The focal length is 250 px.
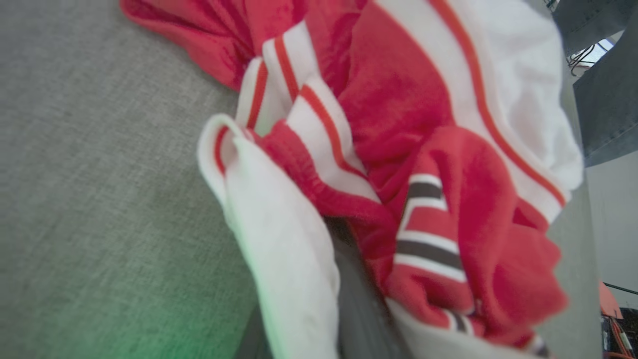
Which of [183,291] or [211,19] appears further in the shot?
[211,19]

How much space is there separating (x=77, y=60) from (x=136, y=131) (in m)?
0.041

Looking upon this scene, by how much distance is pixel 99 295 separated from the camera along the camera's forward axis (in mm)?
77

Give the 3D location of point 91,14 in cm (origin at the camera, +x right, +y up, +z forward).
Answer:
(-10.0, 7.0, 10.4)

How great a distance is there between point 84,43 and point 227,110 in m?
0.066

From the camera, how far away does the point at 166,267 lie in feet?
0.277

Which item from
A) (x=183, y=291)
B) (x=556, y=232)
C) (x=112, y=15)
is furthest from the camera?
(x=556, y=232)

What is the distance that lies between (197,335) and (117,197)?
5.6 centimetres

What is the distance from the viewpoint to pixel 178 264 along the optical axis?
8.6cm

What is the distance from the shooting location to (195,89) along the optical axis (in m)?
0.105

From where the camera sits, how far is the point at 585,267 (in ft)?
0.514

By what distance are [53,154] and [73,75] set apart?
3.4 cm

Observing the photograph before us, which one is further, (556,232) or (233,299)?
(556,232)

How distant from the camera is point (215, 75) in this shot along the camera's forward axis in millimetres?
108

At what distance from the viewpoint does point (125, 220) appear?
8.5 centimetres

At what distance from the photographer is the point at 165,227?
0.288 ft

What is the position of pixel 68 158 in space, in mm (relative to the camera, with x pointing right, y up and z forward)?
(-90, 5, 86)

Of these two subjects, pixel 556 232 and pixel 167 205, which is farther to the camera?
pixel 556 232

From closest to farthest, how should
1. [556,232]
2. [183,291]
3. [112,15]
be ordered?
[183,291], [112,15], [556,232]

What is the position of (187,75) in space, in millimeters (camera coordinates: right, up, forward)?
(-56, 42, 107)

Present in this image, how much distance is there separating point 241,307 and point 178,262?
27mm

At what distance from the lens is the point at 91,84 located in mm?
95

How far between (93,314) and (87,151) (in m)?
0.056
